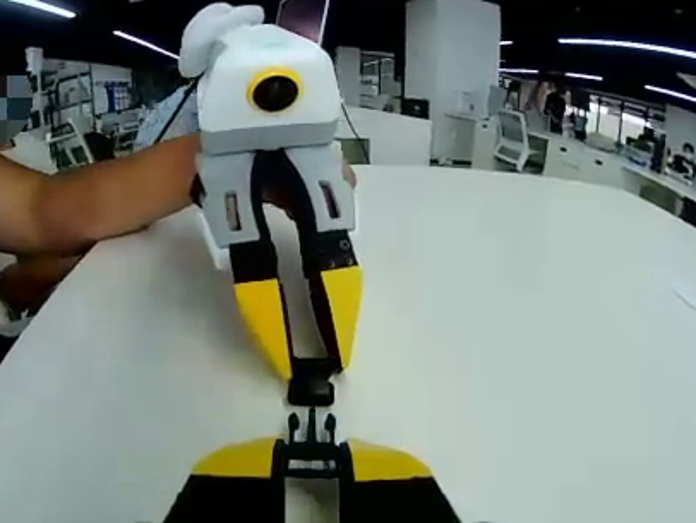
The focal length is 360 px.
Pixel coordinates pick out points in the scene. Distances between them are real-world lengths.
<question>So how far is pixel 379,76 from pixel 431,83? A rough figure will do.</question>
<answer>It's about 134 cm.</answer>
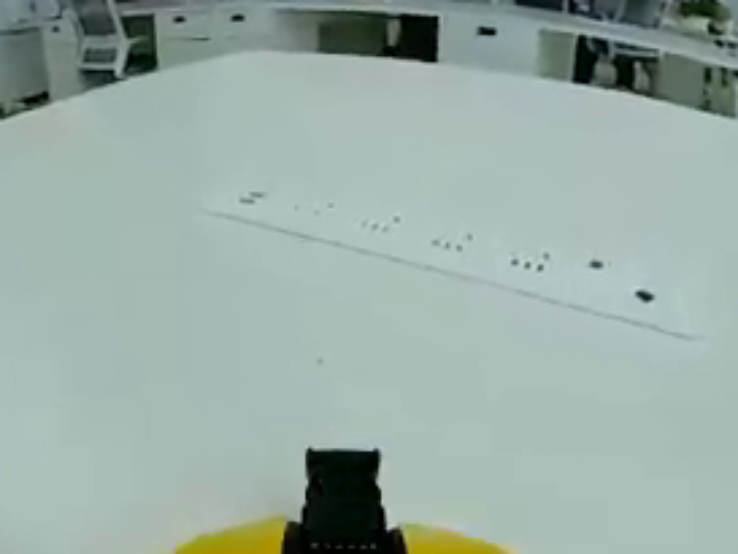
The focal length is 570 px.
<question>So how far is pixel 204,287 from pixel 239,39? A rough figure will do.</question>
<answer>It's about 255 cm.</answer>
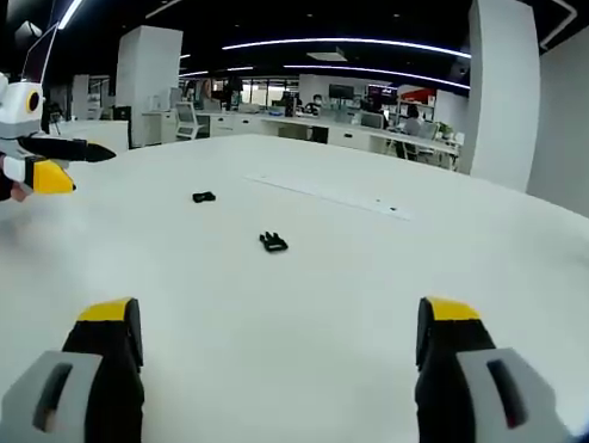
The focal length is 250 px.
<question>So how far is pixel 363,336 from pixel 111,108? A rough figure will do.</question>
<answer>It's about 557 cm.</answer>
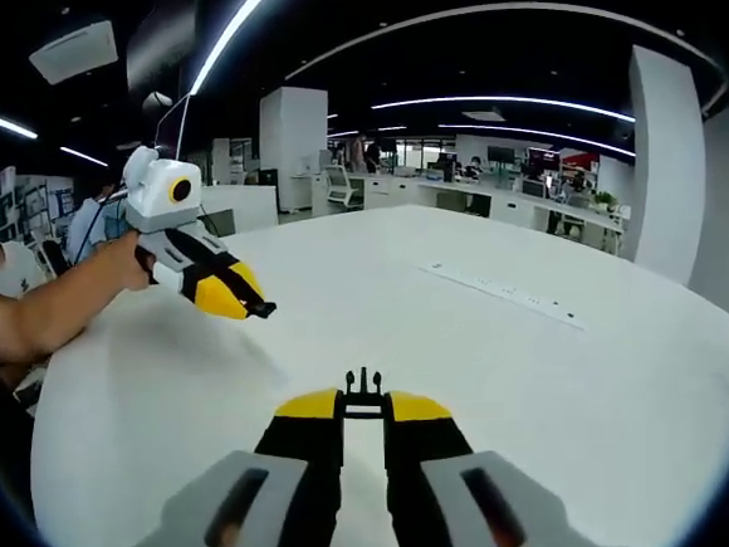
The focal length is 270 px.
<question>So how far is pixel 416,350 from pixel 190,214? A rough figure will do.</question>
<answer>It's about 27 cm.</answer>
